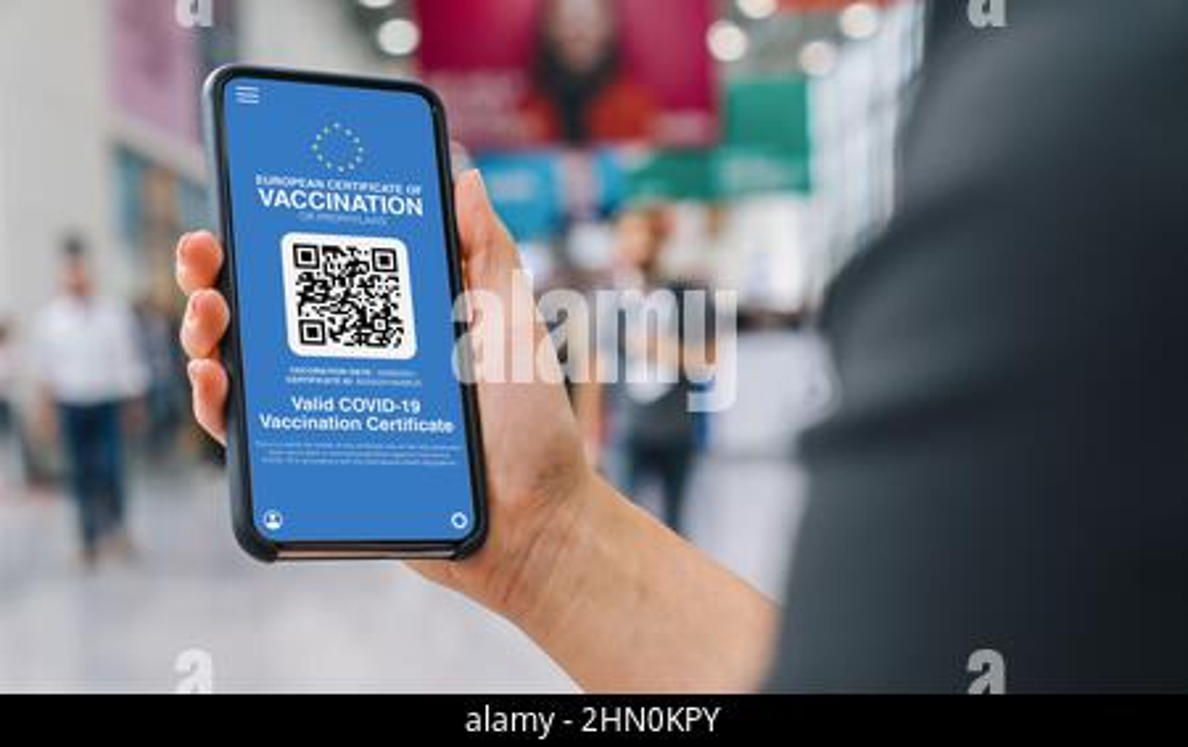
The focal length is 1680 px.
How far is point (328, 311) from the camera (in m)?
0.63
